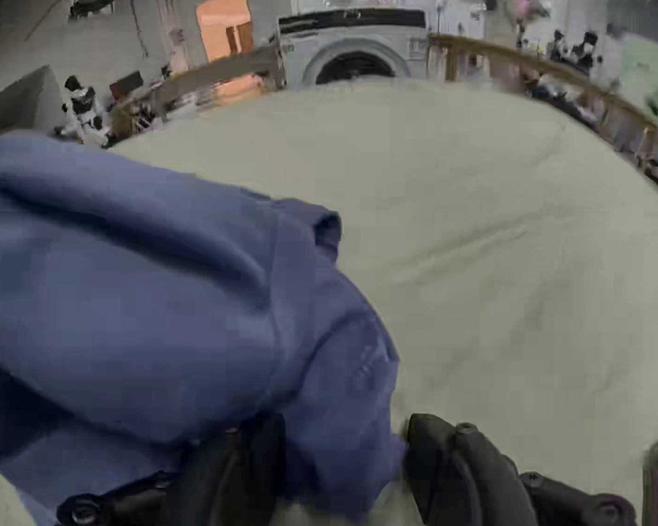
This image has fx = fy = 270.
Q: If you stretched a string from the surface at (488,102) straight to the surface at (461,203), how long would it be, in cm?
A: 43 cm
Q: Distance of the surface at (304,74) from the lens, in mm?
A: 959 mm
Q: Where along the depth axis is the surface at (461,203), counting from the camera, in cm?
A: 18 cm
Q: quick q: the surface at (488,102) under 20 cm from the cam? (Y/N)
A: N
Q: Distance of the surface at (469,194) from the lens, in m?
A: 0.19 m
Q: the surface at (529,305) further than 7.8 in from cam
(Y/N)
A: N
